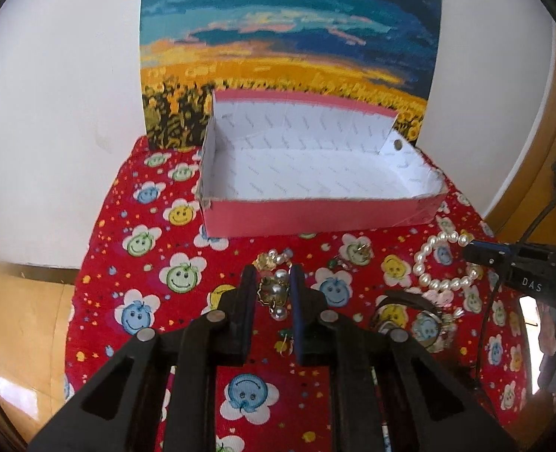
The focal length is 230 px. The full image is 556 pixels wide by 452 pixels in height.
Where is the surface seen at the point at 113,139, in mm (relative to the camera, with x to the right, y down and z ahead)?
(-296, -154, 311)

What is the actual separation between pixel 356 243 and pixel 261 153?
178 millimetres

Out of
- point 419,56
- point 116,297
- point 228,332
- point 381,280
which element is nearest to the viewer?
point 228,332

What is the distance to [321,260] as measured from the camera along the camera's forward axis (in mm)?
201

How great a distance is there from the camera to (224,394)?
0.388 feet

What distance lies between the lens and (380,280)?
192 mm

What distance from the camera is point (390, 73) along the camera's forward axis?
27.9 centimetres

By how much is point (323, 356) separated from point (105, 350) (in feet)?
0.533

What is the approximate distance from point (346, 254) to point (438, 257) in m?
0.124

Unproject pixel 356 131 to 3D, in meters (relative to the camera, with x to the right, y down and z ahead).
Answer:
(0.122, -0.143, 0.315)

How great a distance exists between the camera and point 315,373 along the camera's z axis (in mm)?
135

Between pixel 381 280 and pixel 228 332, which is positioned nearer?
pixel 228 332

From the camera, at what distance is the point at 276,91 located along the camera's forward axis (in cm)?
25.0

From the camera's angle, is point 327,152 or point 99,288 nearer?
point 99,288

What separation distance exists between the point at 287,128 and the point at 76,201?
490 millimetres

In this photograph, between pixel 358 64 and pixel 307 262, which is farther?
pixel 358 64

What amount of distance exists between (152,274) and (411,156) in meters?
0.355

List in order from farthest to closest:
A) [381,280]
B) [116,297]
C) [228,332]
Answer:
[381,280]
[116,297]
[228,332]

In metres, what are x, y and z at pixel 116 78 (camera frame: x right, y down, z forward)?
(-0.258, -0.234, 0.238)

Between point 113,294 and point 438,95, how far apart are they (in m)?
0.643

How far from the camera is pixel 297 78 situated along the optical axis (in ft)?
0.896

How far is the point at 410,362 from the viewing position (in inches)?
2.00

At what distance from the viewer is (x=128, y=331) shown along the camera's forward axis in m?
0.133
